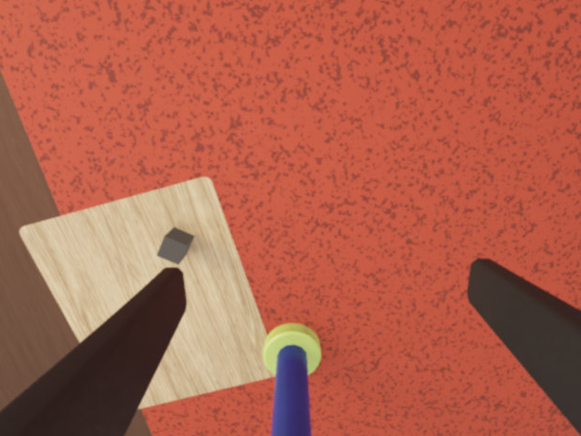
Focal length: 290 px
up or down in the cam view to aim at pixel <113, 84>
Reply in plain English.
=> In the gripper's camera frame, the direction toward pixel <113, 84> is up.
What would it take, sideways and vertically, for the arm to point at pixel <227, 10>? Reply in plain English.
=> The end effector points straight at pixel <227, 10> after shifting 9.0 centimeters left and 17.4 centimeters up.
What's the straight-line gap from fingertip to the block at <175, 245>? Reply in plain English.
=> Right now, the block at <175, 245> is 34.8 centimeters from the gripper tips.
